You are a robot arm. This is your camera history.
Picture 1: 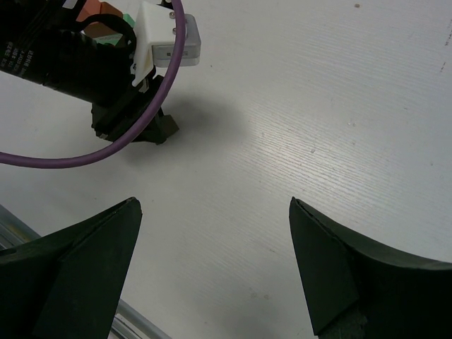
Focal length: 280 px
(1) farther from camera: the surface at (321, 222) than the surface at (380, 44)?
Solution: No
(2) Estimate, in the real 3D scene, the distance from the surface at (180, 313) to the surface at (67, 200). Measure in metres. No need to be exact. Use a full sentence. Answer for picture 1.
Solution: The real-world distance between the surface at (180, 313) and the surface at (67, 200) is approximately 0.24 meters.
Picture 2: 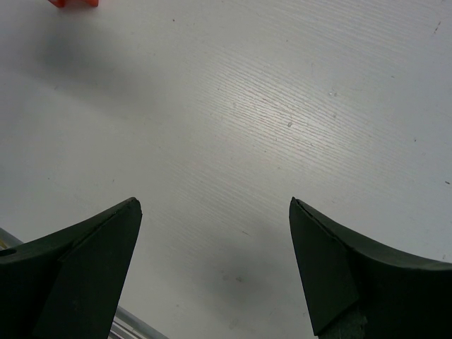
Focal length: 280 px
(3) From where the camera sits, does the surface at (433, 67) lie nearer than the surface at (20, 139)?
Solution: Yes
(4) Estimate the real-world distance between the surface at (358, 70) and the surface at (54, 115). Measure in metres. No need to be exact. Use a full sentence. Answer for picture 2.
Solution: The estimated distance from the surface at (54, 115) to the surface at (358, 70) is 0.37 meters.
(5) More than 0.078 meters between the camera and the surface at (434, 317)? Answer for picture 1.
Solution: No
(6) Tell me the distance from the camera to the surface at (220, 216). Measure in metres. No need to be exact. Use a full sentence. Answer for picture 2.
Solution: The estimated depth of the surface at (220, 216) from the camera is 0.31 meters.
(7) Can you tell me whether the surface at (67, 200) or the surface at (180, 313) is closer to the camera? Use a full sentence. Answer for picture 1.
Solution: Between the surface at (67, 200) and the surface at (180, 313), the one that comes first in depth is the surface at (180, 313).
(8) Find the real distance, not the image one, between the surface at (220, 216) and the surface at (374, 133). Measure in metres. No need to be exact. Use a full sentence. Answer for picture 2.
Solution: The distance from the surface at (220, 216) to the surface at (374, 133) is 0.19 meters.
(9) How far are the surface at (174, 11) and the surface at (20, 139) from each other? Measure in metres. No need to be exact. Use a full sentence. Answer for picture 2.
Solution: A straight line from the surface at (174, 11) to the surface at (20, 139) would be 0.26 meters long.
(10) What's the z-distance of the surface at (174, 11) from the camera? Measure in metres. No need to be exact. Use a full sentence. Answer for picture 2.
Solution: From the look of it, the surface at (174, 11) is 0.32 meters from the camera.
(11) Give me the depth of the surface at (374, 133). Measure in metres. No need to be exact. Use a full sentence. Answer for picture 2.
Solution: The surface at (374, 133) sits 0.28 meters from the camera.
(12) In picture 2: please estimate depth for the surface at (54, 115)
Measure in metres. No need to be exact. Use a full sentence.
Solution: The surface at (54, 115) appears at a camera distance of 0.35 meters.
